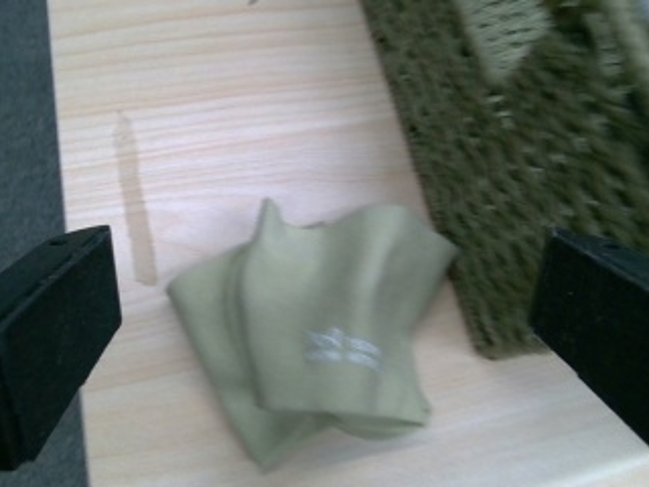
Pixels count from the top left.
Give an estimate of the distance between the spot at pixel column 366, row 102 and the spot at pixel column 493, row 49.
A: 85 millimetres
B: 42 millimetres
A

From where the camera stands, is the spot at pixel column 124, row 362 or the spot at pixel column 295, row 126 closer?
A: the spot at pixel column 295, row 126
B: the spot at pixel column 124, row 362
B

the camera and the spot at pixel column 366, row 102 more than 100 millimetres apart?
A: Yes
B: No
A

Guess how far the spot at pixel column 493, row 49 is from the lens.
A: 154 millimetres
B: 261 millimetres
A

